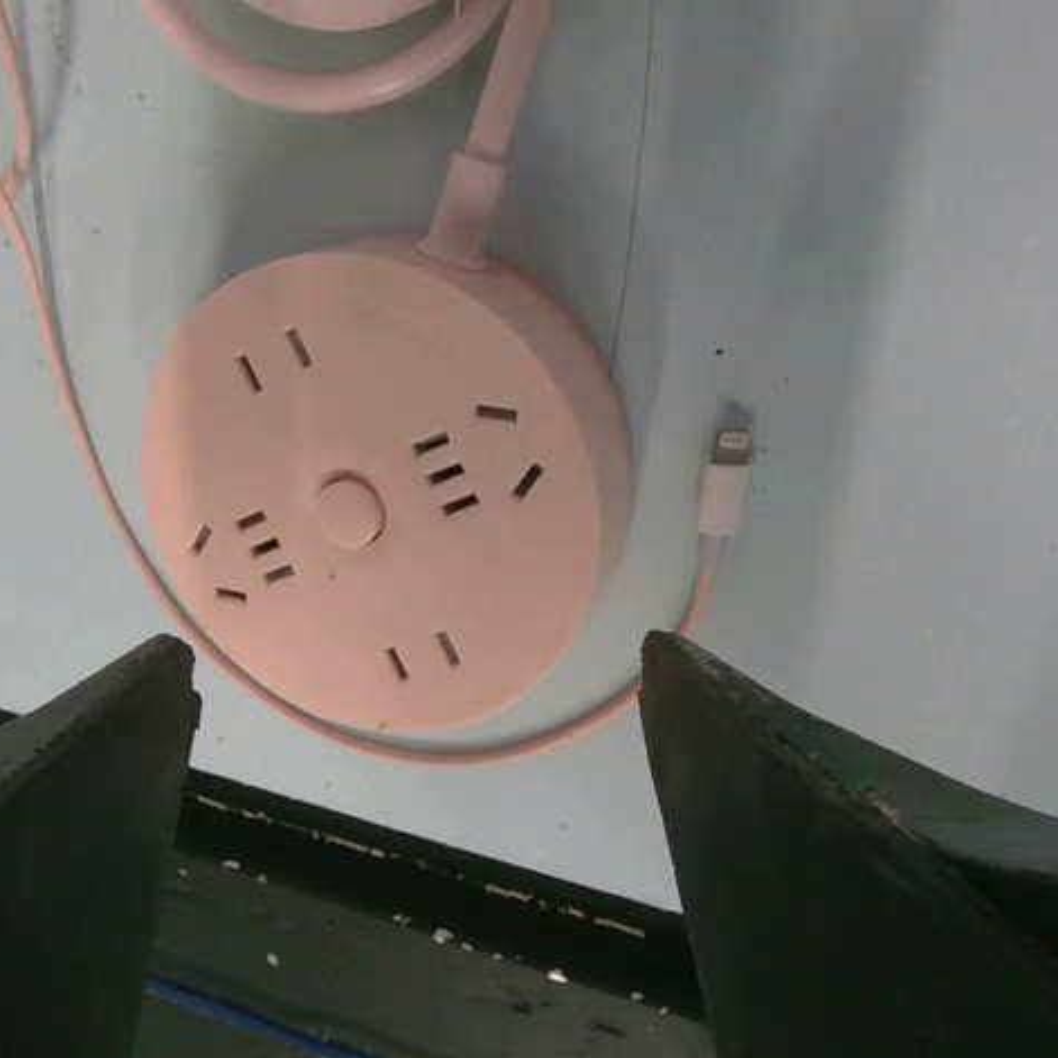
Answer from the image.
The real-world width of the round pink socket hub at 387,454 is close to 4 inches.
